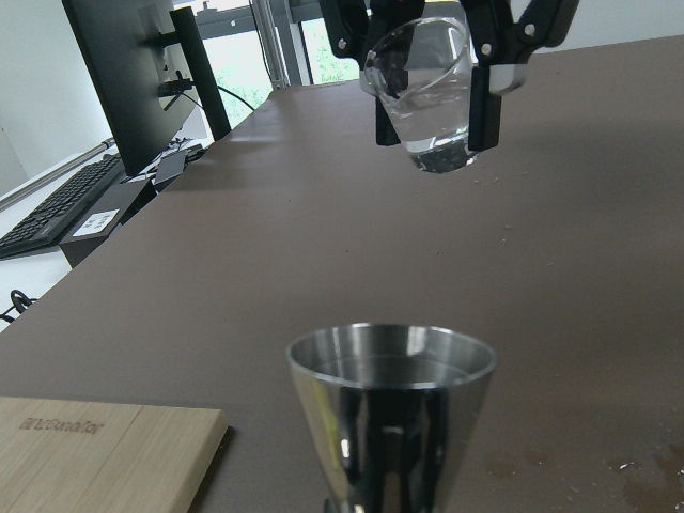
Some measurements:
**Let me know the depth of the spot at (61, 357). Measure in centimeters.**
45.8 cm.

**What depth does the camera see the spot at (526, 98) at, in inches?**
33.3 in.

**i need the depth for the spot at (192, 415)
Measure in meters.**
0.343 m.

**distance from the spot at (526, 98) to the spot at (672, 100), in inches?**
8.4 in.

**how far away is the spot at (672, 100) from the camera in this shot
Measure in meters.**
0.718 m.

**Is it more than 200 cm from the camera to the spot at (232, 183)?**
No.

